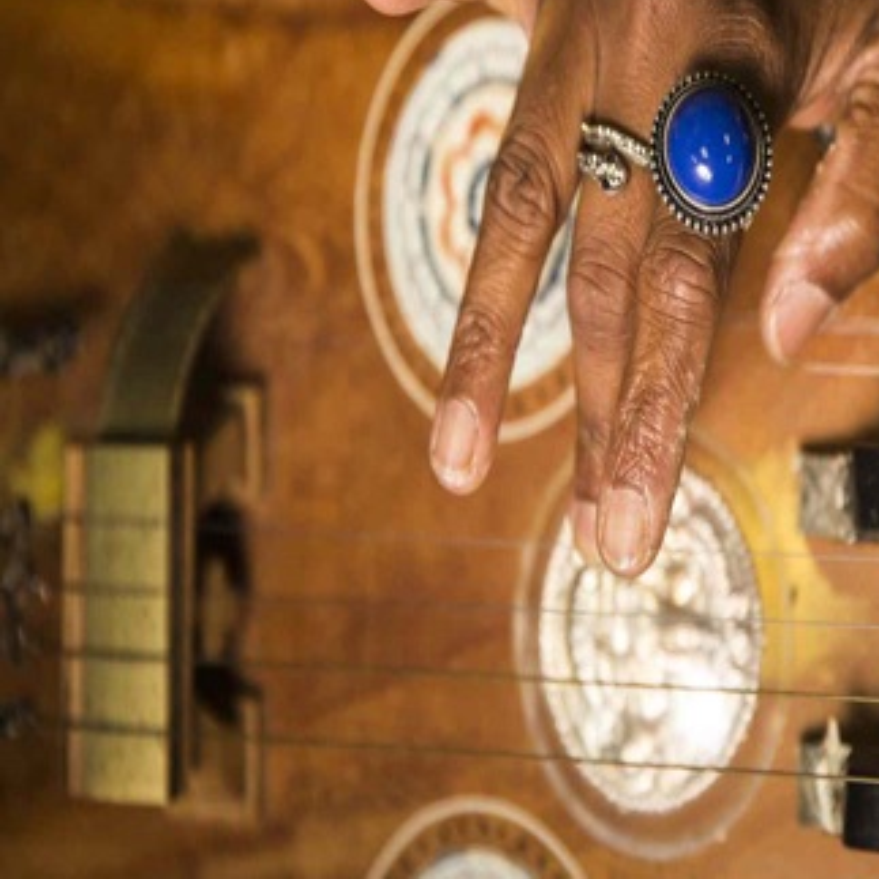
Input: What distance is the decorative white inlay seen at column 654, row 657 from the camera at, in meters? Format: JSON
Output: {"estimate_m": 0.716}
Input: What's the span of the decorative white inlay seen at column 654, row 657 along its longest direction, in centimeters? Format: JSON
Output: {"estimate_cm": 8.0}
